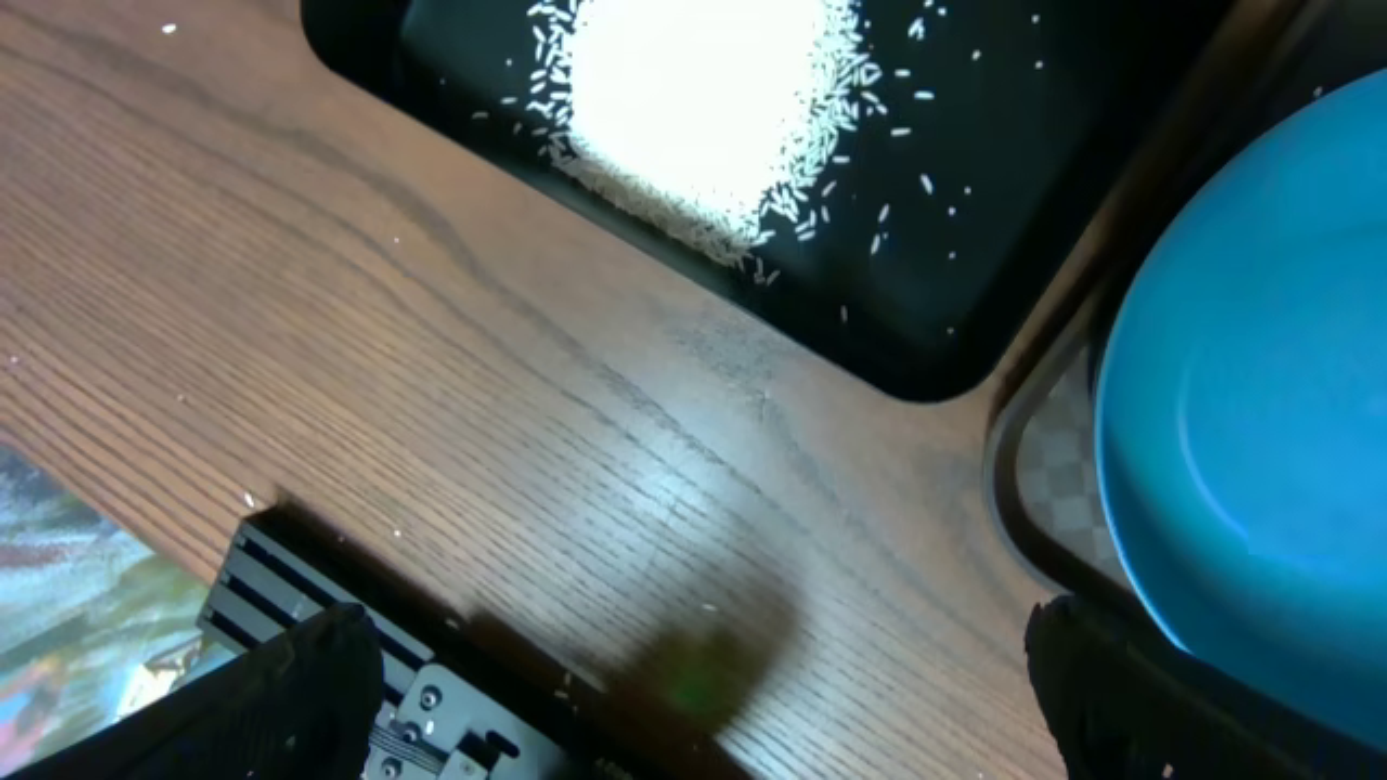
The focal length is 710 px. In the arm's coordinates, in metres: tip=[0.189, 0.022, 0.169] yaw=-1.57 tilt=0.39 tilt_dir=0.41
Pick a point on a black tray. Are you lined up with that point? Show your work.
Black tray: at (1028, 131)
Going straight down, the gripper lands at: (773, 434)
Offset right in the image ≈ 0.086 m
Offset up in the image ≈ 0.111 m
Image right, in the arm's axes = (cos(yaw), sin(yaw)) = (cos(-1.57), sin(-1.57)) = (0.001, -1.000)
Image up, in the arm's axes = (-sin(yaw), cos(yaw)) = (1.000, 0.001)
Move = offset right * image right + offset up * image up = 0.086 * (0.001, -1.000) + 0.111 * (1.000, 0.001) = (0.111, -0.086) m
New position = tip + move = (0.189, 0.022) + (0.111, -0.086) = (0.300, -0.064) m
Length of the move = sqrt(0.111^2 + (-0.086)^2) = 0.140 m
Lined up (within 0.02 m)? 0.140 >= 0.02, so no
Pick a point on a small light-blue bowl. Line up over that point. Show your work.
Small light-blue bowl: at (1240, 443)
Going straight down, the gripper lands at: (773, 434)
Offset right in the image ≈ 0.161 m
Offset up in the image ≈ 0.005 m
Image right, in the arm's axes = (cos(yaw), sin(yaw)) = (cos(-1.57), sin(-1.57)) = (0.001, -1.000)
Image up, in the arm's axes = (-sin(yaw), cos(yaw)) = (1.000, 0.001)
Move = offset right * image right + offset up * image up = 0.161 * (0.001, -1.000) + 0.005 * (1.000, 0.001) = (0.005, -0.161) m
New position = tip + move = (0.189, 0.022) + (0.005, -0.161) = (0.194, -0.139) m
Length of the move = sqrt(0.005^2 + (-0.161)^2) = 0.161 m
Already lined up (within 0.02 m)? 0.161 >= 0.02, so no
